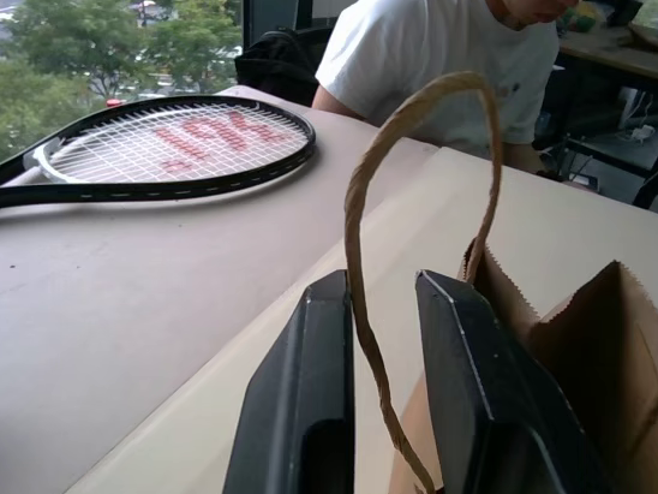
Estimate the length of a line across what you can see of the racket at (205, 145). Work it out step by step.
Physical span: about 33.4 cm
Opposite edges: (7, 160), (315, 138)
Span in the image = sqrt((315 - 7)^2 + (160 - 138)^2) = 309 px
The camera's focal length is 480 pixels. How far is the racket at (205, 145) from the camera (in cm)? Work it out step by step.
Distance from the camera = focal length * physical span / span in the image = 480 * 33.4 / 309 = 51.9 cm
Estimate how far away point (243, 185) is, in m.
0.505
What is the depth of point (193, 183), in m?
0.476
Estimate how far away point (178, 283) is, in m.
0.387
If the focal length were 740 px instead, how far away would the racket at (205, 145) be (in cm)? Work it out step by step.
Distance from the camera = focal length * physical span / span in the image = 740 * 33.4 / 309 = 80.0 cm
